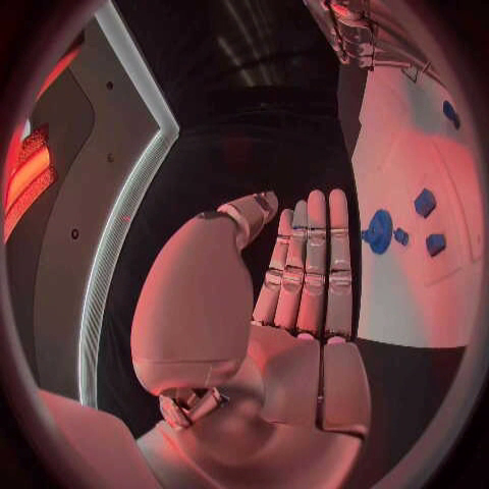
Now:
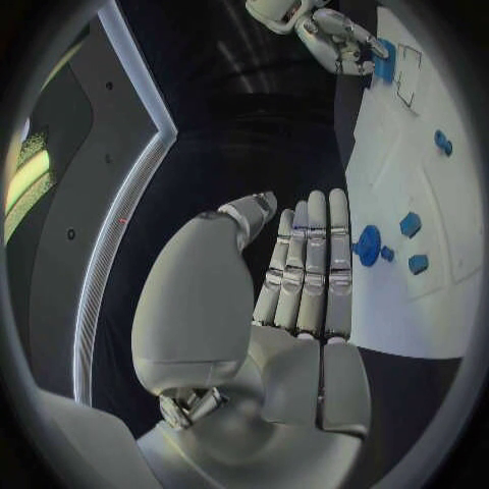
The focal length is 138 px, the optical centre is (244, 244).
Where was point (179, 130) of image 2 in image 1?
[181, 127]
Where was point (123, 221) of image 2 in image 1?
[127, 219]
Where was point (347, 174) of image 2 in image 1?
[354, 161]
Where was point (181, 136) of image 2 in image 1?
[183, 133]
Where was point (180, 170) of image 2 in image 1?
[183, 167]
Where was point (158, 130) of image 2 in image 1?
[159, 128]
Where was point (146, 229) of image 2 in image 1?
[149, 227]
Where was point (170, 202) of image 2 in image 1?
[173, 199]
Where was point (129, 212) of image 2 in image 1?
[133, 211]
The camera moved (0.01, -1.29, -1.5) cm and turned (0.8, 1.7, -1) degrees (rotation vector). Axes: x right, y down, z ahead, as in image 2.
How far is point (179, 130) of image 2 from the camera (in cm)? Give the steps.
In image 1: (181, 127)
Lens distortion: too large to triangulate
Depth ≈ 131.0 cm
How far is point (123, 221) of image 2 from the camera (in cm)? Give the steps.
In image 1: (127, 219)
Lens distortion: too large to triangulate
Depth ≈ 91.7 cm
